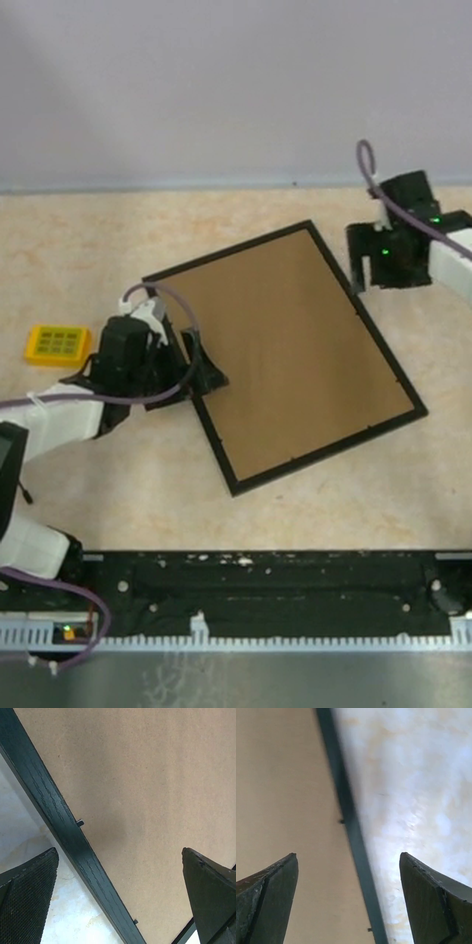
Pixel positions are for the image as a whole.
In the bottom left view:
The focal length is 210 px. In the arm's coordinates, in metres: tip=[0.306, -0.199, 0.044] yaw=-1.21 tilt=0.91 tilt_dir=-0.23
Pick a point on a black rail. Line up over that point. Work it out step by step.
Black rail: at (70, 836)
Going straight down, the gripper lands at: (100, 845)
Gap right in the image ≈ -0.027 m
Gap up in the image ≈ 0.011 m
Image right, in the arm's axes = (cos(yaw), sin(yaw)) = (cos(-1.21), sin(-1.21)) = (0.353, -0.936)
Image up, in the arm's axes = (-sin(yaw), cos(yaw)) = (0.936, 0.353)
Move = gap right * image right + gap up * image up = -0.027 * (0.353, -0.936) + 0.011 * (0.936, 0.353) = (0.001, 0.029) m
Goal = tip + move = (0.306, -0.199) + (0.001, 0.029) = (0.307, -0.170) m
Length of the move = sqrt(0.001^2 + 0.029^2) = 0.029 m
Lined up before the move (within 0.02 m)? 0.029 >= 0.02, so no
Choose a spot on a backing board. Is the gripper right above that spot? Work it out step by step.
Backing board: at (164, 781)
Going straight down, the gripper lands at: (100, 845)
Gap right in the image ≈ 0.068 m
Gap up in the image ≈ 0.052 m
Image right, in the arm's axes = (cos(yaw), sin(yaw)) = (cos(-1.21), sin(-1.21)) = (0.353, -0.936)
Image up, in the arm's axes = (-sin(yaw), cos(yaw)) = (0.936, 0.353)
Move = gap right * image right + gap up * image up = 0.068 * (0.353, -0.936) + 0.052 * (0.936, 0.353) = (0.073, -0.045) m
Goal = tip + move = (0.306, -0.199) + (0.073, -0.045) = (0.379, -0.244) m
Length of the move = sqrt(0.073^2 + (-0.045)^2) = 0.086 m
Lined up (within 0.02 m)? 0.086 >= 0.02, so no
